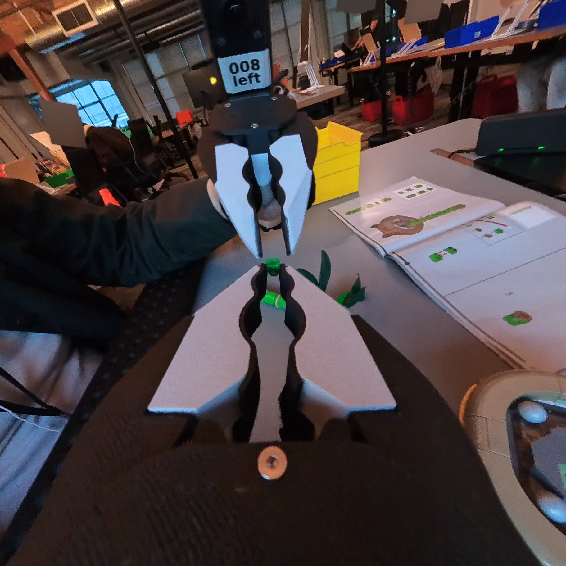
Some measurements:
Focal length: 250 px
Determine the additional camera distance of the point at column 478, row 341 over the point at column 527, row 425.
about 3.4 inches
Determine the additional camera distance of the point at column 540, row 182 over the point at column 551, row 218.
about 3.3 inches
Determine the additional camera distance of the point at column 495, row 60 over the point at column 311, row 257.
about 56.2 inches
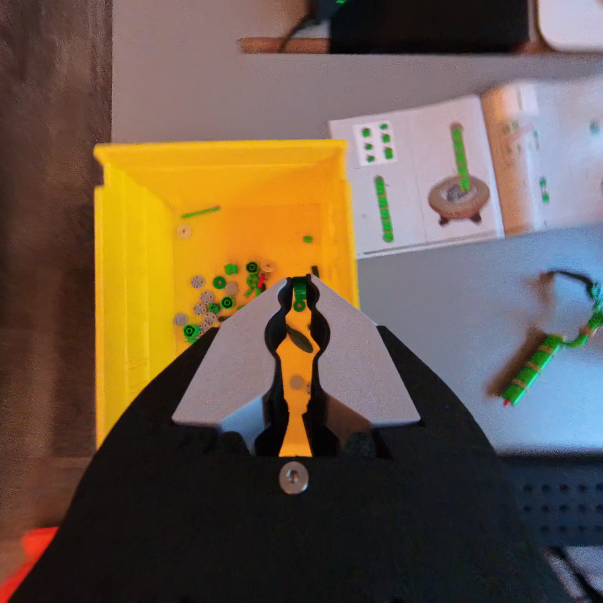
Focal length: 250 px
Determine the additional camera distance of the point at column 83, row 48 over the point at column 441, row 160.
about 28.1 inches
